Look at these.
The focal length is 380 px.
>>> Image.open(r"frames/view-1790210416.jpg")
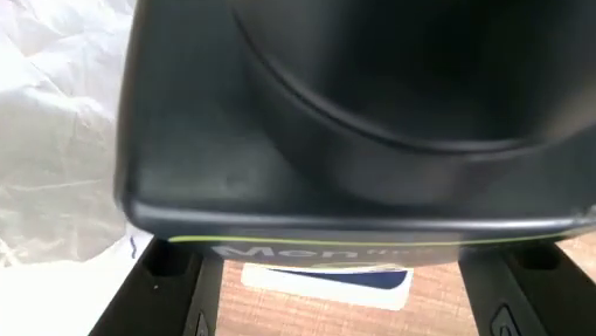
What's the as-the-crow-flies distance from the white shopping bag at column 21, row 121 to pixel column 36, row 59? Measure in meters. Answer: Measured in 3D, the distance from the white shopping bag at column 21, row 121 to pixel column 36, row 59 is 0.040 meters.
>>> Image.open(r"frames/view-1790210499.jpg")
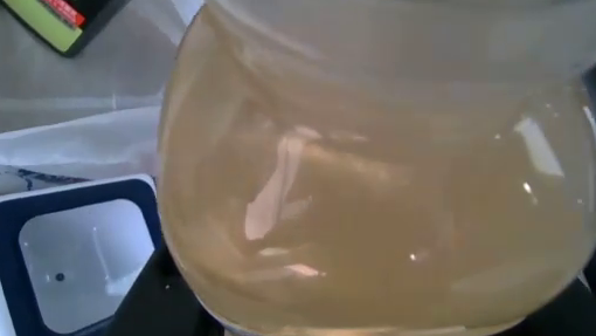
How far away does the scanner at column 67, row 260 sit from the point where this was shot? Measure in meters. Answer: Measured from the camera, the scanner at column 67, row 260 is 0.195 meters away.
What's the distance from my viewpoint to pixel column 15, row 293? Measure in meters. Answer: Pixel column 15, row 293 lies at roughly 0.181 meters from the camera.
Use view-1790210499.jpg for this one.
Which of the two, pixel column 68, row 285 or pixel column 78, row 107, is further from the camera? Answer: Comparing pixel column 78, row 107 and pixel column 68, row 285, the more distant object is pixel column 78, row 107.
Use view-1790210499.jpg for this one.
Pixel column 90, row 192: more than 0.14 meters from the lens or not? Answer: yes
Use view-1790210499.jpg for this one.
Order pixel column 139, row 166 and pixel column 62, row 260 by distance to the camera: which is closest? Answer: Of pixel column 139, row 166 and pixel column 62, row 260, the camera is closer to pixel column 62, row 260.
